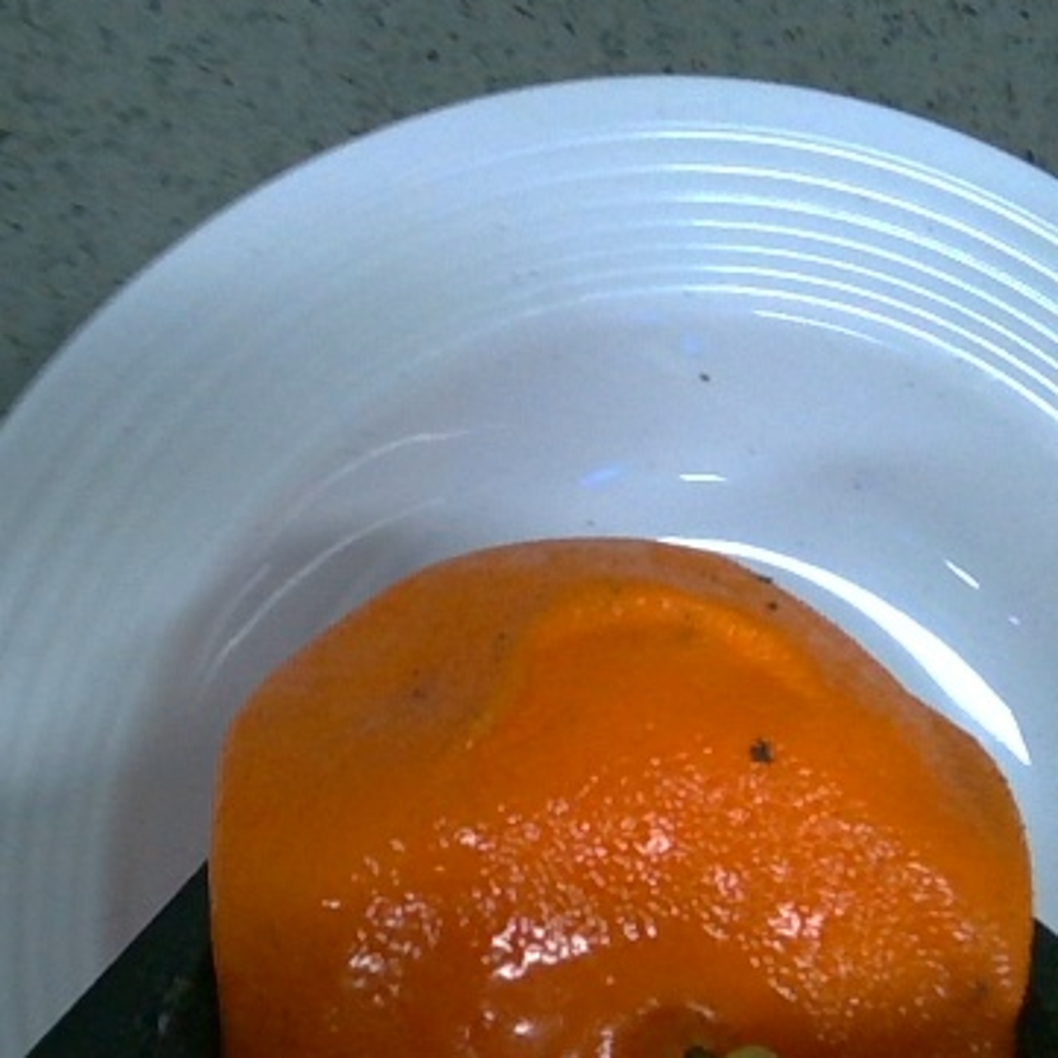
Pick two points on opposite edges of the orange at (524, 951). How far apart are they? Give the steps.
Actual size ≈ 5.4 cm
Edge pixels: (215, 951), (1027, 951)
Apparent size = 1027 - 215 = 812 px
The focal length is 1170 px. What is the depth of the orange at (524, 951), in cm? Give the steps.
Depth = focal length × actual size / apparent size = 1170 × 5.4 / 812 = 7.8 cm
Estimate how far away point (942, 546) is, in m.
0.172
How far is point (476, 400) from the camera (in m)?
0.159
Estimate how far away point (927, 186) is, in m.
0.159
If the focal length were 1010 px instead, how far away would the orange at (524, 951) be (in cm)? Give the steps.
Depth = focal length × actual size / apparent size = 1010 × 5.4 / 812 = 6.7 cm
